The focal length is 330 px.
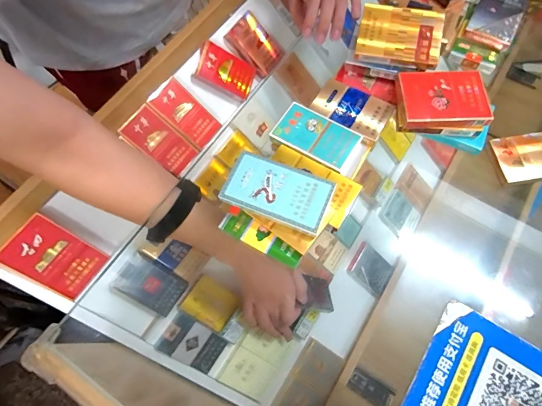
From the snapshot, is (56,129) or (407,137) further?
(407,137)

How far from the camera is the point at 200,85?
527mm

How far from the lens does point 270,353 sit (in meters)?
0.546

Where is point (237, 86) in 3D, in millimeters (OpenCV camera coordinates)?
(-51, -184, 529)

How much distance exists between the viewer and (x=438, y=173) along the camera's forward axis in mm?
732

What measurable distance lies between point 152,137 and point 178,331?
0.893ft

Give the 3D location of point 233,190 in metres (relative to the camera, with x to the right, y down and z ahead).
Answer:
(-0.035, -0.012, 0.322)

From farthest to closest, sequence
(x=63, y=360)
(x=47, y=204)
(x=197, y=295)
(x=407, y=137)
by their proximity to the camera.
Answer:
(x=407, y=137)
(x=197, y=295)
(x=47, y=204)
(x=63, y=360)

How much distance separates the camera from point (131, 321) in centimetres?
47.5

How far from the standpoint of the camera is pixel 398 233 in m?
0.664

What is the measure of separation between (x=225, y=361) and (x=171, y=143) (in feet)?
1.106

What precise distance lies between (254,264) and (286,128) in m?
0.189

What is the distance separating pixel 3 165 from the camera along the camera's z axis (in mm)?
1035

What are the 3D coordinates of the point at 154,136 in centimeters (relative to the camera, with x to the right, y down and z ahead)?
(-15.7, -9.1, 46.7)

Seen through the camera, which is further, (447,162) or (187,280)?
(447,162)

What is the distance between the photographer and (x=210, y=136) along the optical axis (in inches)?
20.65

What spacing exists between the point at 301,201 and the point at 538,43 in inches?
44.65

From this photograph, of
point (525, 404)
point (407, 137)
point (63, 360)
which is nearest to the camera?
point (525, 404)

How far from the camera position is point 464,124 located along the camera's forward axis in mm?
348

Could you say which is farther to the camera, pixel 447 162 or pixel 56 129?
pixel 447 162

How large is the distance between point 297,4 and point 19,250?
49.1 centimetres

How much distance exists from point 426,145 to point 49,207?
27.39 inches

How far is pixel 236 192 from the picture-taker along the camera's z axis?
0.321 metres
